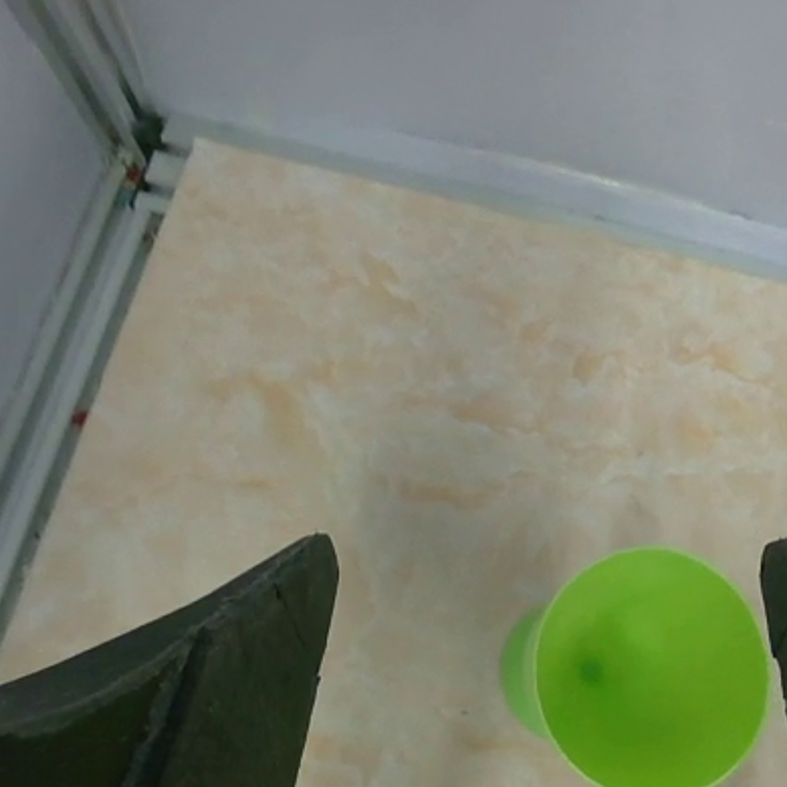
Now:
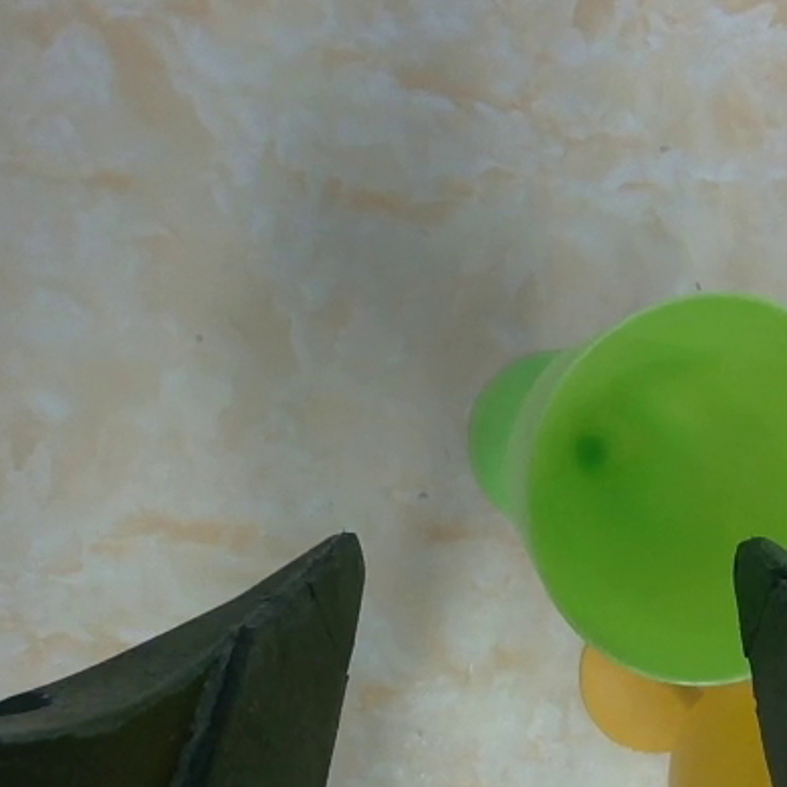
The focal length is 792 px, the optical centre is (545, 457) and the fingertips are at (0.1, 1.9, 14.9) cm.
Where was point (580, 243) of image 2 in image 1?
[582, 520]
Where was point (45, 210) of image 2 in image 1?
[210, 504]
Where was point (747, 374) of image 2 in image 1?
[682, 601]
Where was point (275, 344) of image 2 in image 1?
[358, 595]
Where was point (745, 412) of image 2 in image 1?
[686, 629]
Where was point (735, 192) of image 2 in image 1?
[694, 482]
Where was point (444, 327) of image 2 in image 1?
[482, 583]
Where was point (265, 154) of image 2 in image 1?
[360, 464]
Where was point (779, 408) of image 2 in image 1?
[704, 623]
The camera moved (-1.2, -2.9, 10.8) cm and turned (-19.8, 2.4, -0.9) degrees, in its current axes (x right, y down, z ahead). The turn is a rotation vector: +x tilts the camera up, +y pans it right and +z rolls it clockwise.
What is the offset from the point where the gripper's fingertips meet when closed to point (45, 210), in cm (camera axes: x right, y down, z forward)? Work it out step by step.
Match in image 1: (210, 504)
Lens distortion: small
With the camera's turn undone = (210, 504) rotated by (19.8, -2.4, 0.9) degrees = (156, 216)
Disparity in x = 156 - 45 = 111 px
Pixels from centre = 156 - 545 = -389 px
Depth = (focal length * move right - pixels from centre * move ahead) / disparity = (792 * (-1.2) - (-389) * 10.8) / 111 = (-950.4 - (-4201.2)) / 111 = 3250.8 / 111 = 29.3 cm
Right of the camera ≈ -18.8 cm
Down from the camera ≈ -9.3 cm
From the fingertips = (right, down, depth) - fingertips = (-18.8, -9.3, 29.3) - (0.1, 1.9, 14.9) = (-18.9, -11.2, 14.4) cm
Between the fingers? no
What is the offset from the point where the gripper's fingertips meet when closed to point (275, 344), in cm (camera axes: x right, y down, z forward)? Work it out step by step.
Match in image 1: (358, 595)
Lens distortion: small
With the camera's turn undone = (358, 595) rotated by (19.8, -2.4, 0.9) degrees = (322, 315)
Disparity in x = 322 - 275 = 47 px
Pixels from centre = 322 - 545 = -223 px
Depth = (focal length * move right - pixels from centre * move ahead) / disparity = (792 * (-1.2) - (-223) * 10.8) / 47 = (-950.4 - (-2408.4)) / 47 = 1458 / 47 = 31.0 cm
Right of the camera = (x - centre x) * depth / focal length = (275 - 545) * 31.0 / 792 = -10.6 cm
Down from the camera = (y - centre y) * depth / focal length = (344 - 457) * 31.0 / 792 = -4.4 cm
From the fingertips = (right, down, depth) - fingertips = (-10.6, -4.4, 31.0) - (0.1, 1.9, 14.9) = (-10.7, -6.3, 16.1) cm
Between the fingers? no
